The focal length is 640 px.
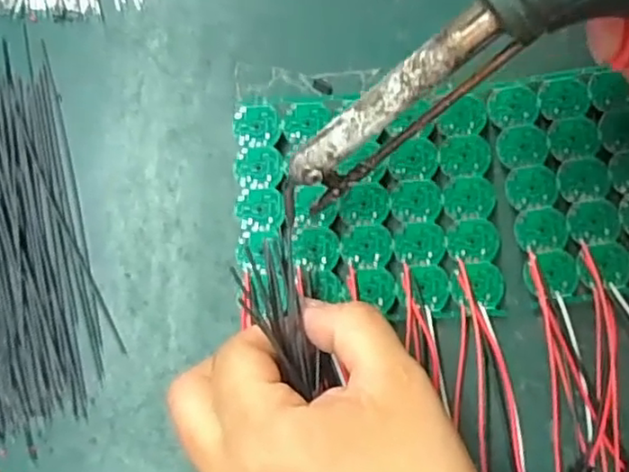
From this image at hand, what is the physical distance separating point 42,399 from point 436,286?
166mm

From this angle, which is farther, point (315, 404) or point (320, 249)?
point (320, 249)

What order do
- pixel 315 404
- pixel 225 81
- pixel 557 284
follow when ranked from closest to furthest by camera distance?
pixel 315 404 → pixel 557 284 → pixel 225 81

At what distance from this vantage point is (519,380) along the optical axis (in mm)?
256

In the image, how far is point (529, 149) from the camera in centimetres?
26.7

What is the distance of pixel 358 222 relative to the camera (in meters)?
0.264

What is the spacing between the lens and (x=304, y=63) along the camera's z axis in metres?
0.286

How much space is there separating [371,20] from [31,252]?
0.593 ft

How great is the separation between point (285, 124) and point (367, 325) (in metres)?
0.099

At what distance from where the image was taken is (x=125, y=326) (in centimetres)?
26.6

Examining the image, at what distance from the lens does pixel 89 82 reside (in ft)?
0.935

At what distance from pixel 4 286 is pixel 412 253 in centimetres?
17.0

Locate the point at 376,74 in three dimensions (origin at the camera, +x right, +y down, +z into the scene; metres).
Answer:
(0.028, -0.073, 0.285)

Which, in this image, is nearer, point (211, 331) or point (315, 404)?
point (315, 404)

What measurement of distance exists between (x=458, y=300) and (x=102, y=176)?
0.161 m

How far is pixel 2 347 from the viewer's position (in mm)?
260

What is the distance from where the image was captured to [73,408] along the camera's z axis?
0.257m

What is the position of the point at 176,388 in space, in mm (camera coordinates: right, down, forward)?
(-48, 53, 222)

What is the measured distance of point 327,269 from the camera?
10.24 inches

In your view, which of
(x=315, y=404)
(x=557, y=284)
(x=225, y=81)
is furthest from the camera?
(x=225, y=81)

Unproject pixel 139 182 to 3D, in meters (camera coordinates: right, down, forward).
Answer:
(-0.076, -0.023, 0.275)

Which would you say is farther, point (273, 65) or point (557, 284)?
point (273, 65)

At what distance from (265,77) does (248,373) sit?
0.141 meters
